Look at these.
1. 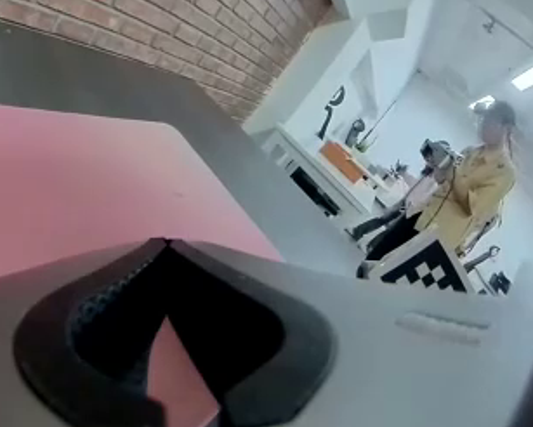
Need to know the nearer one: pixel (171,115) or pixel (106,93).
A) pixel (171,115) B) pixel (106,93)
B) pixel (106,93)
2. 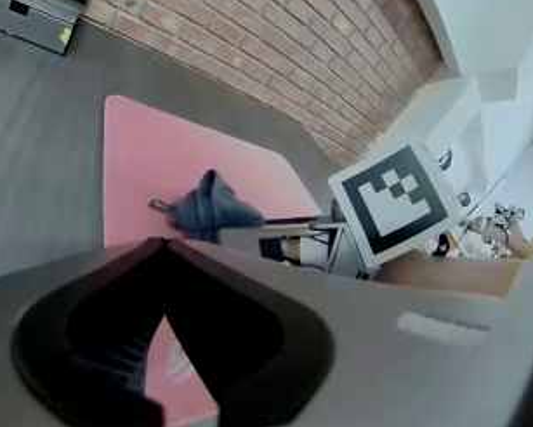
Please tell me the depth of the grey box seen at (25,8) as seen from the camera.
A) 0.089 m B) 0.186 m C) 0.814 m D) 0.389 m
B) 0.186 m
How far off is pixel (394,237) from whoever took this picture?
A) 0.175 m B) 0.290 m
A) 0.175 m
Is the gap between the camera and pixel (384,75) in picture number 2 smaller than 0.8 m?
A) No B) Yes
A) No
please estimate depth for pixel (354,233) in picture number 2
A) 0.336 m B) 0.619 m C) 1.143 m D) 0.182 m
D) 0.182 m
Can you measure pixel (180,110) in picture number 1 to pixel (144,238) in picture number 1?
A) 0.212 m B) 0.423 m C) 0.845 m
B) 0.423 m
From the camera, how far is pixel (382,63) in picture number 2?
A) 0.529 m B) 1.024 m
B) 1.024 m
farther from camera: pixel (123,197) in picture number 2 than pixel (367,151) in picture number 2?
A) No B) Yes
A) No
